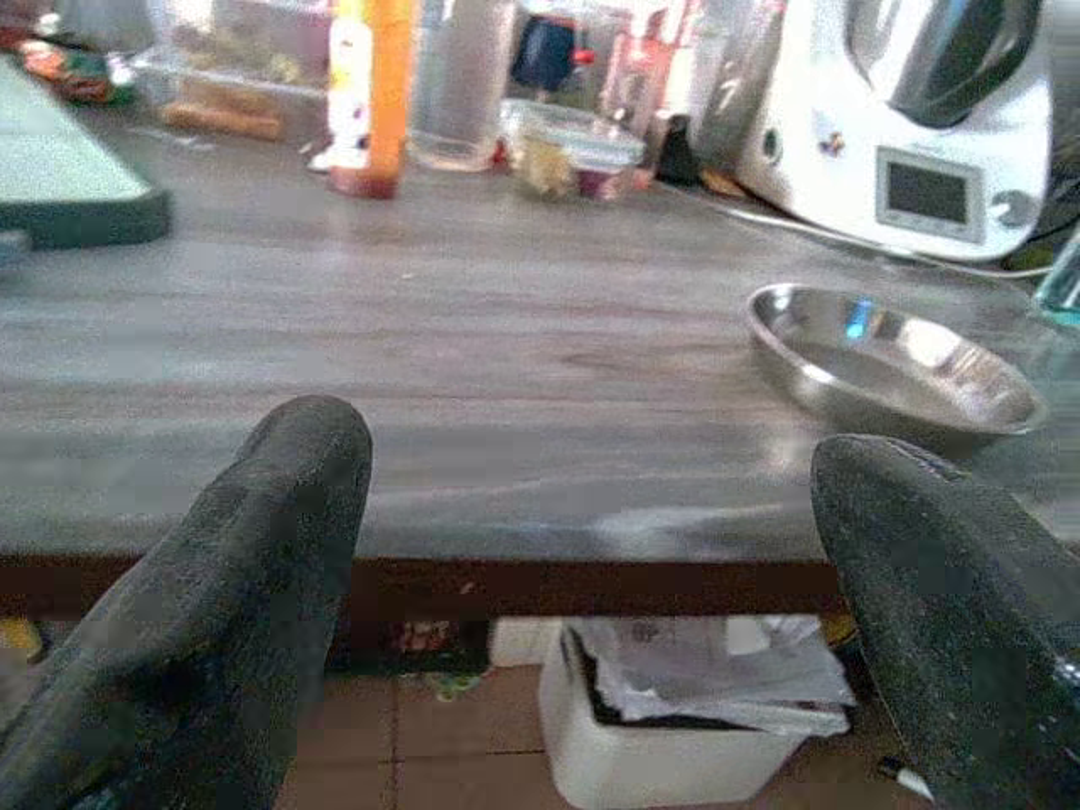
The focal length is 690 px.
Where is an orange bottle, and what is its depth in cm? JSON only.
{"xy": [373, 29], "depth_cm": 43.5}
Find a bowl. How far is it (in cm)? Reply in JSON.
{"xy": [871, 367], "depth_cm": 39.1}
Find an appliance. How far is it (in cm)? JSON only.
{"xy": [898, 134], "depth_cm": 67.6}
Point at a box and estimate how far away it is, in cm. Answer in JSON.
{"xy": [604, 766], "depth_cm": 80.1}
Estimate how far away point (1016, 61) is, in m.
0.597
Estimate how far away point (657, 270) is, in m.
0.486
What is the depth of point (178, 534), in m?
0.066
